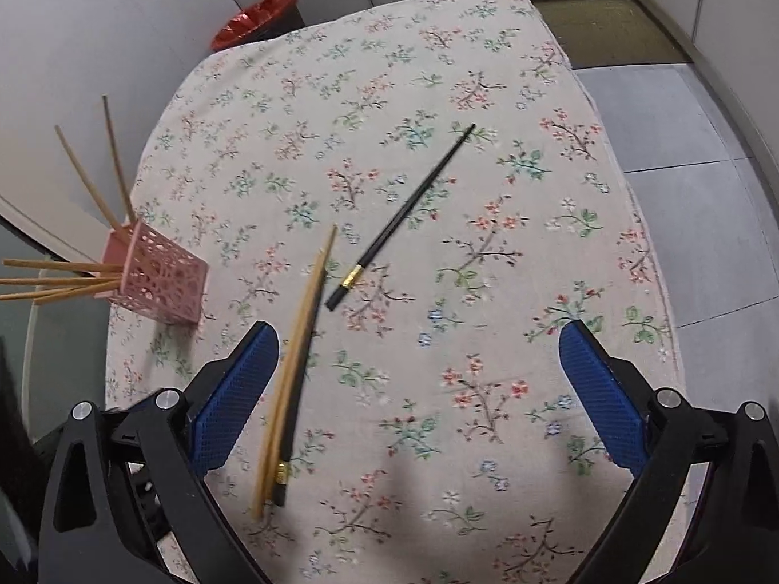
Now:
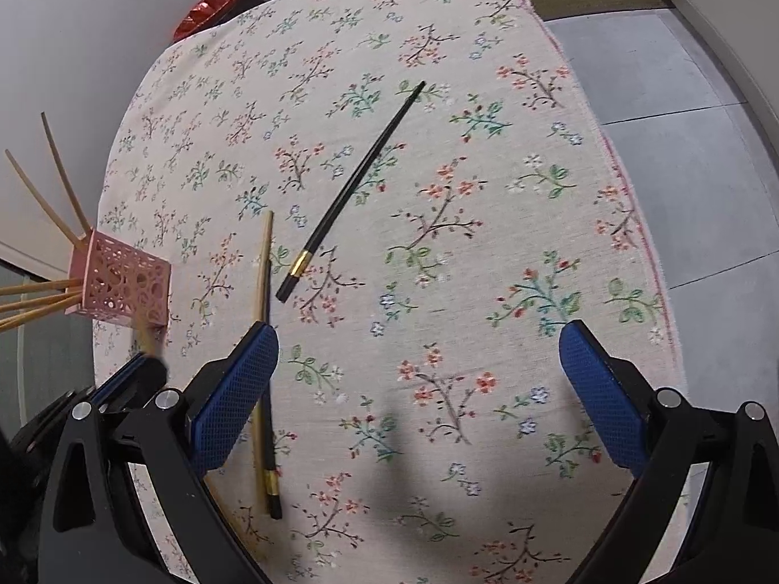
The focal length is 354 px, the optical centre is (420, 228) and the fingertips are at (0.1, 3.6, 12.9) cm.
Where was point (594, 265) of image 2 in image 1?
[615, 294]
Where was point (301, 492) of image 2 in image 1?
[332, 489]
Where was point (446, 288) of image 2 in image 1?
[489, 307]
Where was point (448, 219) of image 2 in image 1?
[493, 248]
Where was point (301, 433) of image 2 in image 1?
[340, 432]
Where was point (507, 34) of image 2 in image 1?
[548, 88]
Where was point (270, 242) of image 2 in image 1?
[328, 255]
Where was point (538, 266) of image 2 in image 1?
[569, 293]
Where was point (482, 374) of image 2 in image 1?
[517, 382]
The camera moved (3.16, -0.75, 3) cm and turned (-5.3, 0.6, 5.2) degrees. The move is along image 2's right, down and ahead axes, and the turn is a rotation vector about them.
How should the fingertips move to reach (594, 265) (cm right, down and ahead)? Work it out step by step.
Match in image 1: (615, 294)
Lens distortion: too large to triangulate
Depth ≈ 17.5 cm
Right of the camera ≈ 9.4 cm
Down from the camera ≈ 2.0 cm
Offset = (right, down, depth) - fingertips = (9.4, 2.0, 17.5) - (0.1, 3.6, 12.9) = (9.3, -1.6, 4.6) cm
Would closing now pinch that exact spot? no
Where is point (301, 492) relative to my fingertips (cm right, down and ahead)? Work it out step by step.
Match in image 1: (332, 489)
Lens distortion: too large to triangulate
Depth ≈ 17.7 cm
Right of the camera ≈ -7.9 cm
Down from the camera ≈ 17.6 cm
Offset = (right, down, depth) - fingertips = (-7.9, 17.6, 17.7) - (0.1, 3.6, 12.9) = (-8.0, 14.0, 4.8) cm
Would closing now pinch that exact spot? no
